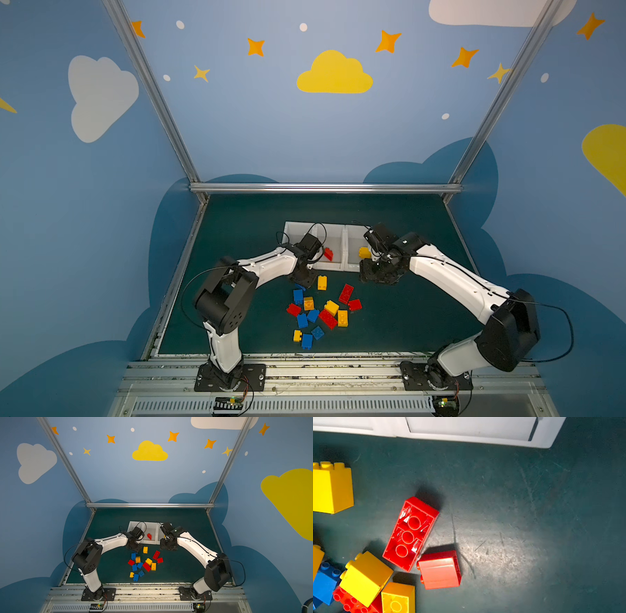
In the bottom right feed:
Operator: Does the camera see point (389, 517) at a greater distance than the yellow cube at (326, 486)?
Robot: yes
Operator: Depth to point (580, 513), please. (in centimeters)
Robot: approx. 19.6 centimeters
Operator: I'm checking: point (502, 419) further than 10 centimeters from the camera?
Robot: yes
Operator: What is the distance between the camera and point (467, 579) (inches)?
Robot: approx. 8.8 inches
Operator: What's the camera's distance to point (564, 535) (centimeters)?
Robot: approx. 20.2 centimeters
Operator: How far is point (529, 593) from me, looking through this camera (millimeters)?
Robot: approx. 220 millimeters
